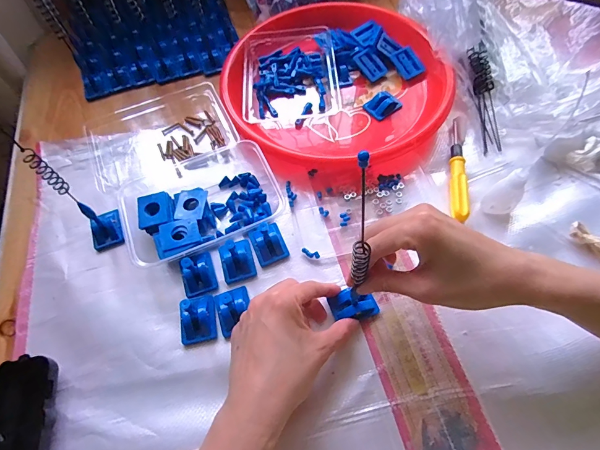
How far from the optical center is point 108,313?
361 mm

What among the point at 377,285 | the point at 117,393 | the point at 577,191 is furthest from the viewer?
the point at 577,191

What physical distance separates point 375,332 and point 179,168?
1.009ft

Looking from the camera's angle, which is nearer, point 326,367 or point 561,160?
point 326,367

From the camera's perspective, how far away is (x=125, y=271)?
386 mm

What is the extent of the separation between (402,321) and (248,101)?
0.325m

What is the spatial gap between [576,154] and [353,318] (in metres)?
0.324

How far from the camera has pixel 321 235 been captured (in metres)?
0.392

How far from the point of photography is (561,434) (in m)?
0.296

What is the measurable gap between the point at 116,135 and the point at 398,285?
1.387 ft

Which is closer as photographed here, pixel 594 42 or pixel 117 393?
pixel 117 393

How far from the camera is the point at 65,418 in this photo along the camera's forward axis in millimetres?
317

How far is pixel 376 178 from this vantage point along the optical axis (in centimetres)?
41.8

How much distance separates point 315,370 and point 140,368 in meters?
0.173

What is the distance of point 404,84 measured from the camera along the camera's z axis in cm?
49.8

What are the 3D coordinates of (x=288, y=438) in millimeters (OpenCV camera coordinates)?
(-10, 183, 300)

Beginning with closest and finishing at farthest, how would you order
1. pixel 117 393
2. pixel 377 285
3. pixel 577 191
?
pixel 377 285 < pixel 117 393 < pixel 577 191

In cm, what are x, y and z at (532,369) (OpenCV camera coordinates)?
(21.1, 13.2, 31.9)

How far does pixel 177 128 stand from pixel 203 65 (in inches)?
4.82

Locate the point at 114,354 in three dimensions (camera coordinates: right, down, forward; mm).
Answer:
(-180, 125, 340)

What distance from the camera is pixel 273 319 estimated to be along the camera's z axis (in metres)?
0.277

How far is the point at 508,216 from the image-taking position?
395 mm

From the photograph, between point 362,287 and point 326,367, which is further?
point 326,367
